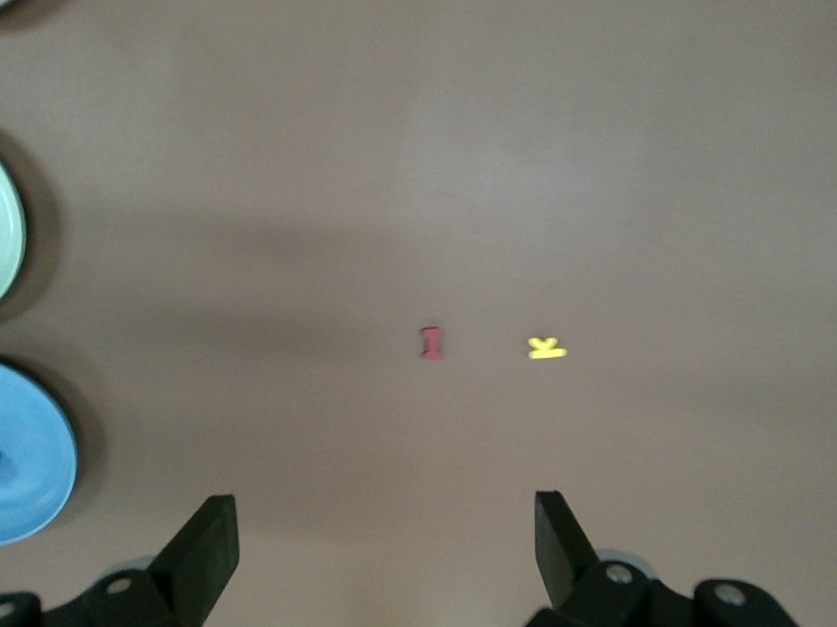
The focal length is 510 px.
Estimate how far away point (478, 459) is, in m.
0.522
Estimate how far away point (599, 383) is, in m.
0.508
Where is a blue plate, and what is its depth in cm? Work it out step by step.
Location: (39, 457)
Endpoints: (38, 385), (38, 529)
Size in the image = 529 − 385 = 144 px
Real size ≈ 14.4 cm
Distance from the camera = focal length × real size ÷ size in the image = 510 × 14.4 ÷ 144 = 51.0 cm
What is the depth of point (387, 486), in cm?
52.5
